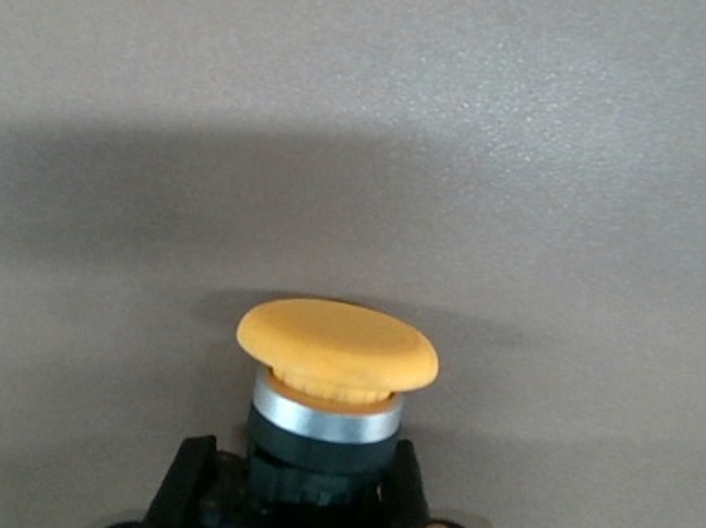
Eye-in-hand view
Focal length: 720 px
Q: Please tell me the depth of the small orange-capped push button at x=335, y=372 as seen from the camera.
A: 132 millimeters.
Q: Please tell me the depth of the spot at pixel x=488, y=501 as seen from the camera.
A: 169 millimeters.
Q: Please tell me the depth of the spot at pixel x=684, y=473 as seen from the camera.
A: 169 millimeters.
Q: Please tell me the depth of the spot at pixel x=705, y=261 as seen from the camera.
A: 161 millimeters.
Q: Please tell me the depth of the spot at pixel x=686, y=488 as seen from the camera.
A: 170 millimeters.
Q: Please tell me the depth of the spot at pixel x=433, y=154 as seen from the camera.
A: 156 millimeters.
